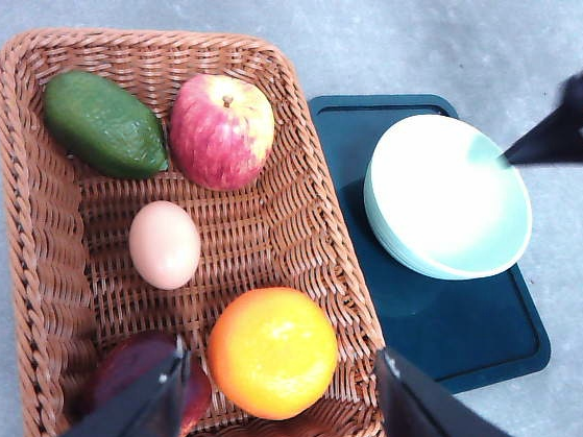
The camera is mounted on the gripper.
### Which side of the image centre is crowded by the green fruit located at x=104, y=125, right or left?
Left

### To crop the egg located at x=165, y=244 out of the photo while keeping the apple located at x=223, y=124, which edge should you trim from: bottom or top?
Bottom

### Using only one horizontal arrow key, which one, right or left, walks a crosshair from the apple onto the green fruit located at x=104, y=125?
Left

